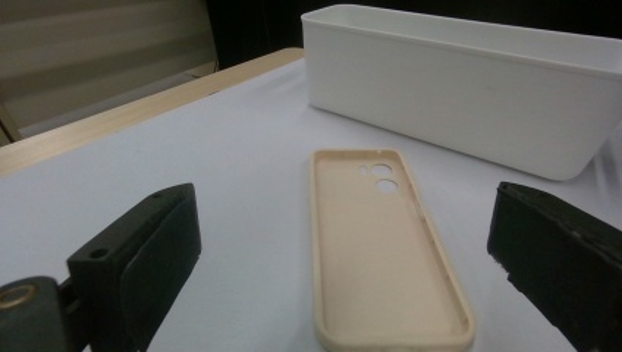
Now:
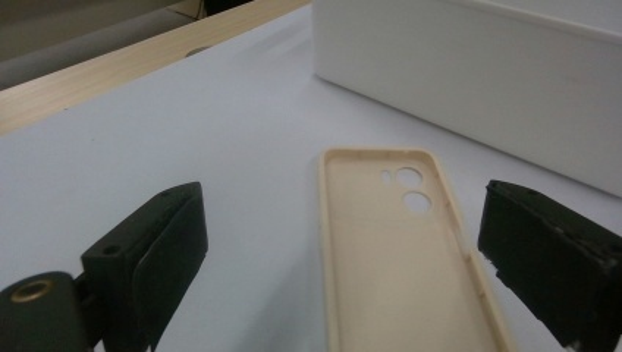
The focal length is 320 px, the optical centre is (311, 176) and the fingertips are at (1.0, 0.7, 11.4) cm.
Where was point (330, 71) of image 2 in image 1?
[321, 99]
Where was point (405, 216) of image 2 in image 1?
[377, 195]
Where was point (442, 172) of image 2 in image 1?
[406, 165]
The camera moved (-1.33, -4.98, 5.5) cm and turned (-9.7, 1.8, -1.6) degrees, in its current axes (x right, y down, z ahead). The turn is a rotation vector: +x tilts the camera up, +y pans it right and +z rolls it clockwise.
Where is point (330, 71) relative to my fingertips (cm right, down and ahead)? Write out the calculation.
Match in image 1: (321, 99)
Lens distortion: small
Without the rotation = (321, 99) rotated by (9.7, -1.8, 1.6) degrees = (314, 39)
Parallax in y = 39 - 71 = -32 px
Pixels from centre = 39 - 176 = -137 px
Depth = (focal length * move down - pixels from centre * move ahead) / parallax = (320 * (-4.98) - (-137) * 5.5) / (-32) = (-1593.6 - (-753.5)) / (-32) = -840.1 / (-32) = 26.3 cm
Right of the camera = (x - centre x) * depth / focal length = (330 - 311) * 26.3 / 320 = 1.6 cm
Down from the camera = (y - centre y) * depth / focal length = (71 - 176) * 26.3 / 320 = -8.6 cm
From the fingertips = (right, down, depth) - fingertips = (1.6, -8.6, 26.3) - (1.0, 0.7, 11.4) = (0.6, -9.3, 14.9) cm
Between the fingers? no
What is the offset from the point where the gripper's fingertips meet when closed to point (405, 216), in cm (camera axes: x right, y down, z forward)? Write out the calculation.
Match in image 1: (377, 195)
Lens distortion: small
Without the rotation = (377, 195) rotated by (9.7, -1.8, 1.6) degrees = (367, 142)
Parallax in y = 142 - 216 = -74 px
Pixels from centre = 142 - 176 = -34 px
Depth = (focal length * move down - pixels from centre * move ahead) / parallax = (320 * (-4.98) - (-34) * 5.5) / (-74) = (-1593.6 - (-187)) / (-74) = -1406.6 / (-74) = 19.0 cm
Right of the camera = (x - centre x) * depth / focal length = (405 - 311) * 19.0 / 320 = 5.6 cm
Down from the camera = (y - centre y) * depth / focal length = (216 - 176) * 19.0 / 320 = 2.4 cm
From the fingertips = (right, down, depth) - fingertips = (5.6, 2.4, 19.0) - (1.0, 0.7, 11.4) = (4.6, 1.7, 7.6) cm
Between the fingers? no
